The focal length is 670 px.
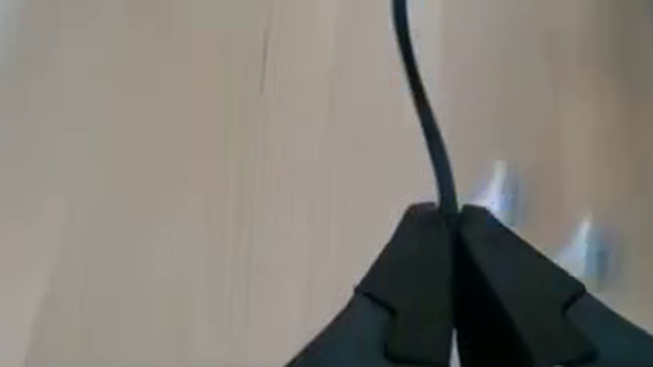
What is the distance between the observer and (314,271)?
0.240 m

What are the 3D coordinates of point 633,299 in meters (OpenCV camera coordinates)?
(0.104, 0.040, 0.223)

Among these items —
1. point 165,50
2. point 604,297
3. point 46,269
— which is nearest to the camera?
point 604,297

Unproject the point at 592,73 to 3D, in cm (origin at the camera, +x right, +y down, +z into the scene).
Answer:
(10.6, -4.4, 25.8)

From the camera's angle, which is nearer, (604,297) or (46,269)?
(604,297)

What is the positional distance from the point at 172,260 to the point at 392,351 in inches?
7.62

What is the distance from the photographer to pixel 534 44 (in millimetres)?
266

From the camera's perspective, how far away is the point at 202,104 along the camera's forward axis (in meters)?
0.272

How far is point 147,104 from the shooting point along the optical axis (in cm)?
27.5

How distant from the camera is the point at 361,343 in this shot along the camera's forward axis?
6.5 cm

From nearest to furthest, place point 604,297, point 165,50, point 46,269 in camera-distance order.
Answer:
1. point 604,297
2. point 46,269
3. point 165,50

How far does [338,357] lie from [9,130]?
251 mm

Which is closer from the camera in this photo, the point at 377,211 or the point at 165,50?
the point at 377,211

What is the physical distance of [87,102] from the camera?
0.278m

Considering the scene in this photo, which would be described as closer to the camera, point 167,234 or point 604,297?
point 604,297

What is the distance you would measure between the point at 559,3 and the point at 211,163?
158mm

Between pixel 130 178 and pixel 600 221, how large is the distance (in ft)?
0.573

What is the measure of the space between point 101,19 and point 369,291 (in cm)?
25.3

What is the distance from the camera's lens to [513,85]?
10.24 inches

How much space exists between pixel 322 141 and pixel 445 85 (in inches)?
2.13

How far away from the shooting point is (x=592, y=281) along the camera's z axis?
0.739 ft

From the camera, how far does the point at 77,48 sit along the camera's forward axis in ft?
0.948

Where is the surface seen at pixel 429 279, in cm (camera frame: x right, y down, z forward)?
(1.2, 1.1, 7.9)
